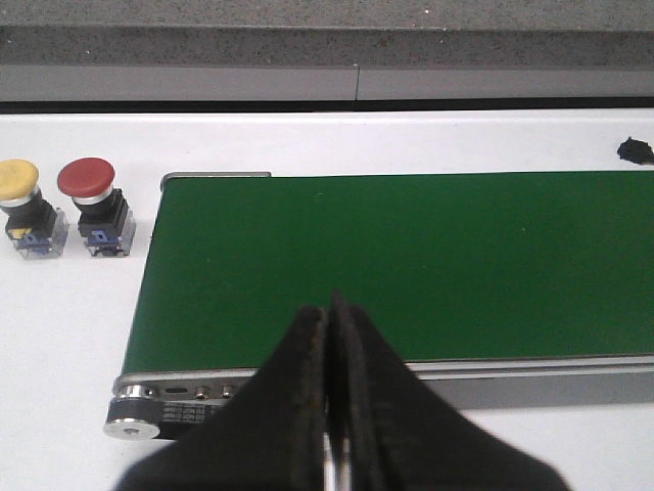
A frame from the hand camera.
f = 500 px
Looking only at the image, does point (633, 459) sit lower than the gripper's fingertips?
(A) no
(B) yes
B
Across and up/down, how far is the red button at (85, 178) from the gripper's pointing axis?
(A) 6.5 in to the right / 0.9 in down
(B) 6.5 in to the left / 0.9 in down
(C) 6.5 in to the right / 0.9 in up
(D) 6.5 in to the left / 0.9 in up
B
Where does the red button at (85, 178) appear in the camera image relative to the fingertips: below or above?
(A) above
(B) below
A
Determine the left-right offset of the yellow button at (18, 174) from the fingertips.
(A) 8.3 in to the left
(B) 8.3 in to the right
A
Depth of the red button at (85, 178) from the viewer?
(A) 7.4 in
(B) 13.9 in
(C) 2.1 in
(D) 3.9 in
B
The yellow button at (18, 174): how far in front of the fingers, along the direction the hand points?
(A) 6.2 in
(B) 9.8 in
B
